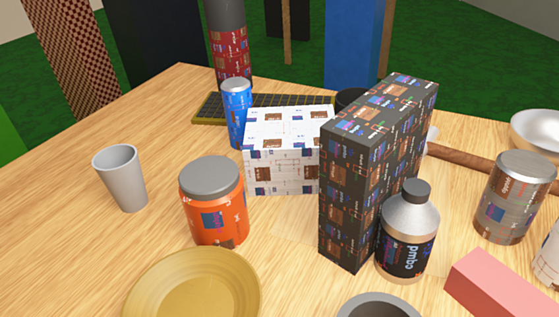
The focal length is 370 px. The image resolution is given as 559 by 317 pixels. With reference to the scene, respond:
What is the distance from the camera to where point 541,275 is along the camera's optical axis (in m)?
0.45

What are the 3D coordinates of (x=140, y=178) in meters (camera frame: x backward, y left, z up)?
(-0.569, 0.217, -0.031)

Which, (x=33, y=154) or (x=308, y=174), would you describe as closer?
(x=308, y=174)

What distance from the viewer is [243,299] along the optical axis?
44.9 centimetres

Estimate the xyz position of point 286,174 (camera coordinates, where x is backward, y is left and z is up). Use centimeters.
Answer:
(-57.3, -1.1, -2.4)

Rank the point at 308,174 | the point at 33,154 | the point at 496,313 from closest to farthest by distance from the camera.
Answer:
the point at 496,313
the point at 308,174
the point at 33,154

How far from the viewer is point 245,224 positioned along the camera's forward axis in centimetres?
51.6

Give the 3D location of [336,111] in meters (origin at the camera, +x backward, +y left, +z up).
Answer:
(-0.685, -0.107, 0.088)

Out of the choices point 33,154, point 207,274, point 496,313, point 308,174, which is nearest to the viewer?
point 496,313

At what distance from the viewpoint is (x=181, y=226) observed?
1.844ft

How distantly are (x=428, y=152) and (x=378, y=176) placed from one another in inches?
11.79

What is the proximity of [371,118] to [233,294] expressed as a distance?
27.4cm

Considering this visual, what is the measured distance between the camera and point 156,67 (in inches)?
72.20

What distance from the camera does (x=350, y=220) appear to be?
0.42 meters

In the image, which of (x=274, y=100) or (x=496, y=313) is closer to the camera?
(x=496, y=313)

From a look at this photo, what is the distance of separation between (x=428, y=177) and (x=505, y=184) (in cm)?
17.1

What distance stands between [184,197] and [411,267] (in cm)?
29.3

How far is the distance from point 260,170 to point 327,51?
75.63 inches

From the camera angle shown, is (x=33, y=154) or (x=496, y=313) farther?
(x=33, y=154)

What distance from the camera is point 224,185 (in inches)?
17.93

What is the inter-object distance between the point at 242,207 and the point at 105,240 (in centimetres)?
22.7

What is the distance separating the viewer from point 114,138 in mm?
768

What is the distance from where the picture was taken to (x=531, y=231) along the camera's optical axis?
1.699ft
